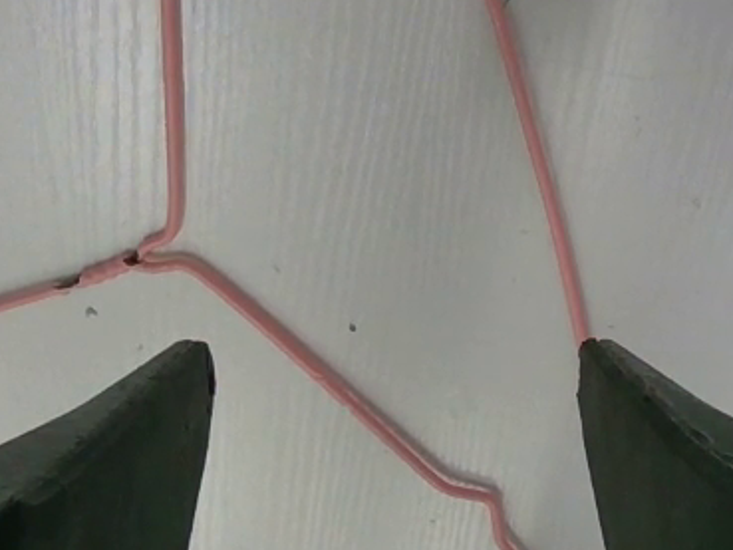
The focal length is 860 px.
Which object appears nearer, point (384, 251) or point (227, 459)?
point (384, 251)

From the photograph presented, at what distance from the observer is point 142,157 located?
0.26 meters

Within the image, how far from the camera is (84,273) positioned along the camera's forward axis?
0.941 feet

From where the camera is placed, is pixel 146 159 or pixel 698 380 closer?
pixel 146 159

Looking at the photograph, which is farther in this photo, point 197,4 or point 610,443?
point 197,4

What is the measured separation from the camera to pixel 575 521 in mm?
326

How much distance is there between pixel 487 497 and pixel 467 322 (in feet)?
0.26

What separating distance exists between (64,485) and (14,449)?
1.3 cm

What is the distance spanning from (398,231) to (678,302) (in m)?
0.09

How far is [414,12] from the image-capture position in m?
0.23

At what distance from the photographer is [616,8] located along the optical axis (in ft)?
0.74

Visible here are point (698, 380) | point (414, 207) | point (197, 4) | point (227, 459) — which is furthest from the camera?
point (227, 459)

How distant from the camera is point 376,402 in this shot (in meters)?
0.30

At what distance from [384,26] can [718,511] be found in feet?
0.59

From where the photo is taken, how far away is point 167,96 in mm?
253

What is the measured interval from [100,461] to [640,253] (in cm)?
20.6

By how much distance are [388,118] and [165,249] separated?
86 mm

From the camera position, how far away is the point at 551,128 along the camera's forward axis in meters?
0.25

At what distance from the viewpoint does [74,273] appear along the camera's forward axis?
0.29 m

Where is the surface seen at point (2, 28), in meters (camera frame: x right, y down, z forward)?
(-0.104, -0.071, 0.248)

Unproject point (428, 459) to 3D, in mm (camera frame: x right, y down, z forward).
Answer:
(23, 68, 316)

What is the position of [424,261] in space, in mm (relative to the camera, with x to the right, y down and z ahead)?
(19, -5, 273)

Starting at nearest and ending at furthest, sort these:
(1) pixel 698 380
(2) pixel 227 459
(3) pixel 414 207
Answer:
(3) pixel 414 207 < (1) pixel 698 380 < (2) pixel 227 459
